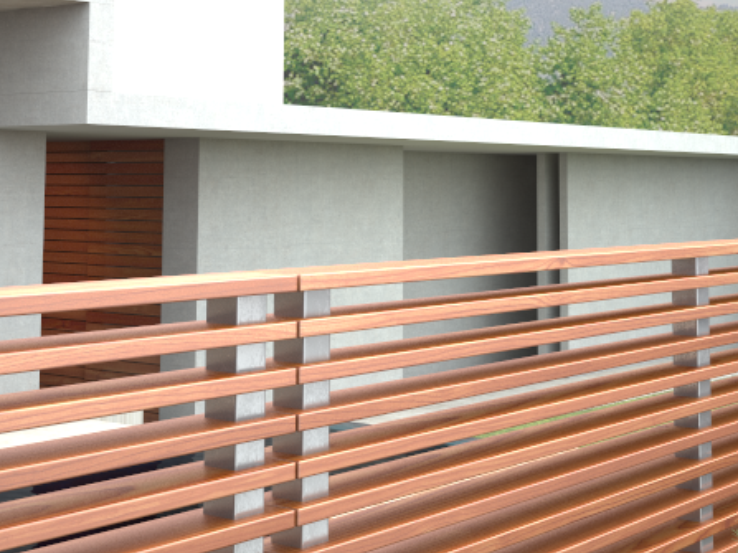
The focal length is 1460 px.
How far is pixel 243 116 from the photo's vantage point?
40.3ft

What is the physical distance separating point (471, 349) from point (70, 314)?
12890 millimetres

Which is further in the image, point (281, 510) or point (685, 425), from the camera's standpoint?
point (685, 425)

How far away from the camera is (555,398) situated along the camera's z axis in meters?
3.60

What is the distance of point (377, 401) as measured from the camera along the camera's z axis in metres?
2.97

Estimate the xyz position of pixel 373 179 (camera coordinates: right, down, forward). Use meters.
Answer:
(0.05, -1.08, 16.20)

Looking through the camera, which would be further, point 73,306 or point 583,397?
point 583,397

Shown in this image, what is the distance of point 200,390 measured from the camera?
8.44 ft

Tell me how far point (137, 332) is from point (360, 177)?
532 inches

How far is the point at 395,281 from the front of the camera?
9.86 ft

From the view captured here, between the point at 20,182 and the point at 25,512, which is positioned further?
the point at 20,182

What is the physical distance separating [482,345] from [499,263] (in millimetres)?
190

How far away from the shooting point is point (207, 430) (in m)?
2.61

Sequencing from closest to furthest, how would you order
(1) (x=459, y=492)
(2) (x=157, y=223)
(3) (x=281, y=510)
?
(3) (x=281, y=510)
(1) (x=459, y=492)
(2) (x=157, y=223)

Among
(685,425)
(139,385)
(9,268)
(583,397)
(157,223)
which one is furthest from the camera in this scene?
(157,223)

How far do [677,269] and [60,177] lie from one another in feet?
40.2

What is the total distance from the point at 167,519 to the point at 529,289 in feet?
4.05

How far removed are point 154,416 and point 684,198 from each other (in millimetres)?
10581

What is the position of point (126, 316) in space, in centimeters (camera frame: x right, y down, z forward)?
(-246, 38, 1505)

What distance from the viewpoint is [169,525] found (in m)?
2.66

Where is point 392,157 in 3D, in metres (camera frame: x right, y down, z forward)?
(0.26, -1.33, 16.44)

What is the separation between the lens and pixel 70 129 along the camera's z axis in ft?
39.8

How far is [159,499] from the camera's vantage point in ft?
8.23
